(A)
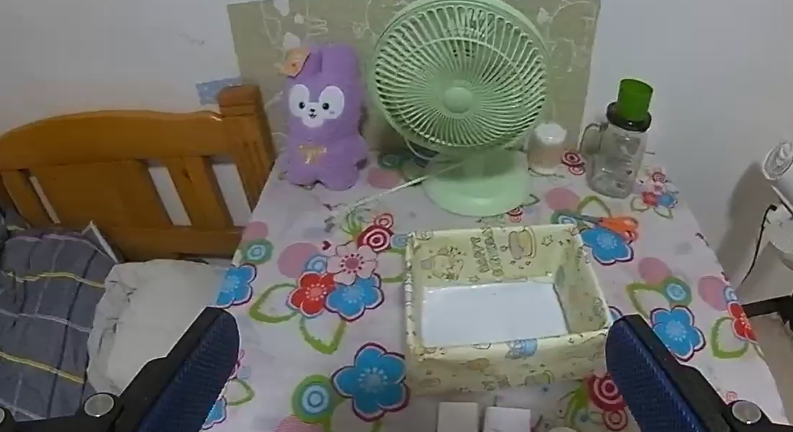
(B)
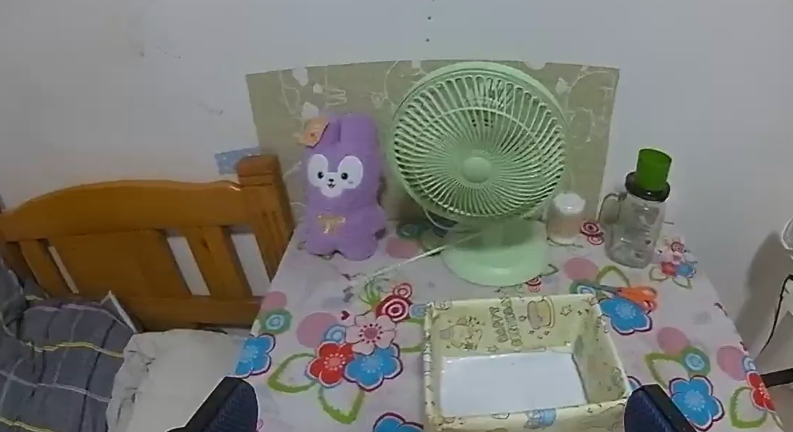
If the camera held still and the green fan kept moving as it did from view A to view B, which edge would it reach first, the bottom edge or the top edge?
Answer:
the bottom edge
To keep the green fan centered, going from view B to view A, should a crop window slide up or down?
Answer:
up
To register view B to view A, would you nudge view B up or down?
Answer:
up
